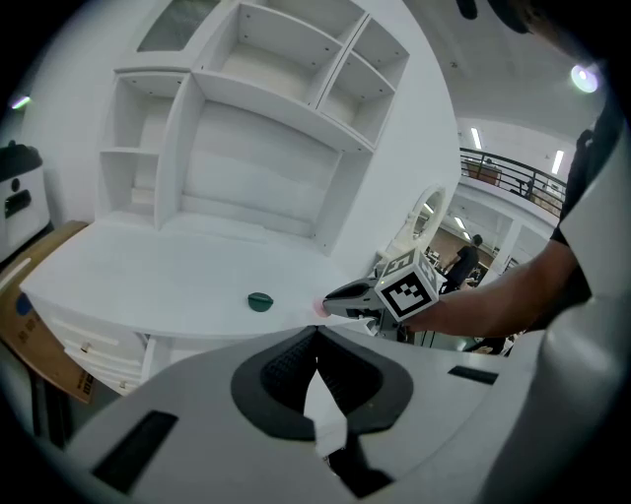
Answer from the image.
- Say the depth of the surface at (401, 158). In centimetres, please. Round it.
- approx. 86 centimetres
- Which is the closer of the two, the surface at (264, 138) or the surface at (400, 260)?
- the surface at (400, 260)
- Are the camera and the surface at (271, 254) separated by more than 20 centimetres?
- yes
